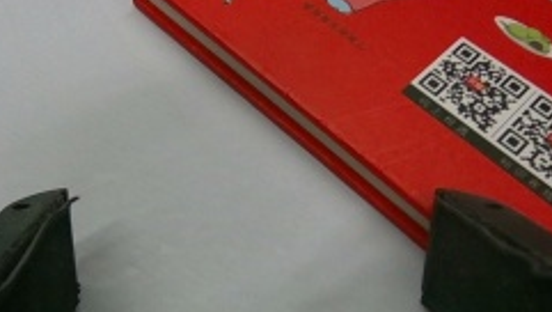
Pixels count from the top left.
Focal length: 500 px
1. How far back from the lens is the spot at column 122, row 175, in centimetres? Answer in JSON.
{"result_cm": 11.2}
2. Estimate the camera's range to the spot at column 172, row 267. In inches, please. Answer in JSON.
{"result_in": 4.0}
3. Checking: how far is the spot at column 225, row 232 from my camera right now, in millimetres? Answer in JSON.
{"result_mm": 109}
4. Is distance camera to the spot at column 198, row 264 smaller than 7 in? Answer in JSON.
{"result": true}
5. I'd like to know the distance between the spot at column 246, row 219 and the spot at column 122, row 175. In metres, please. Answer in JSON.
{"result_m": 0.030}
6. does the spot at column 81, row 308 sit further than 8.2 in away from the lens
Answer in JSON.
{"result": false}
